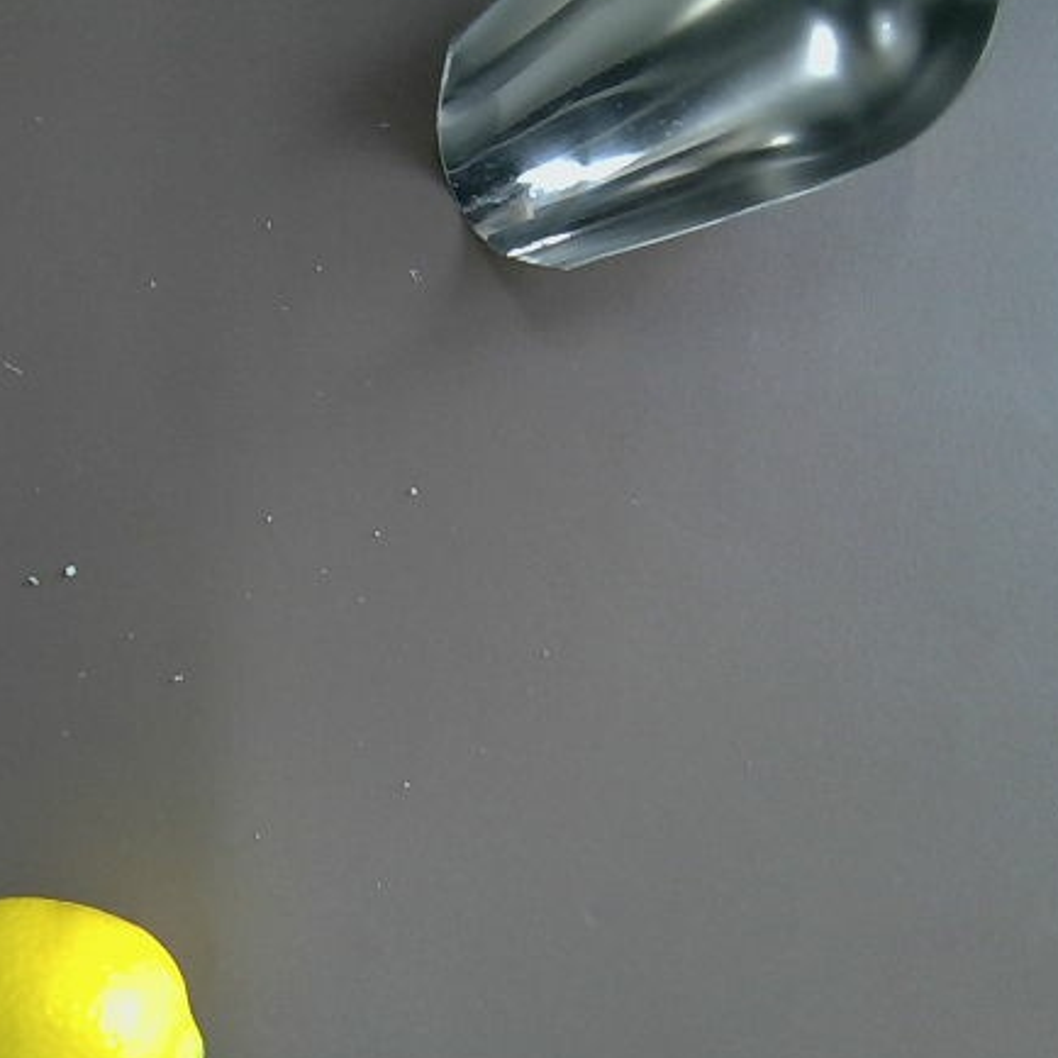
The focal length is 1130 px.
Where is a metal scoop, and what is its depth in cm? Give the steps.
Pixel: (708, 96)
Endpoints: (437, 115), (939, 115)
Apparent span = 939 - 437 = 502 px
Actual span ~ 13.2 cm
Depth = focal length * actual span / apparent span = 1130 * 13.2 / 502 = 29.7 cm
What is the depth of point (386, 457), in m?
0.333
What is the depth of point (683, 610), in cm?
33.8
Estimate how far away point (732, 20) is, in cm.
30.3
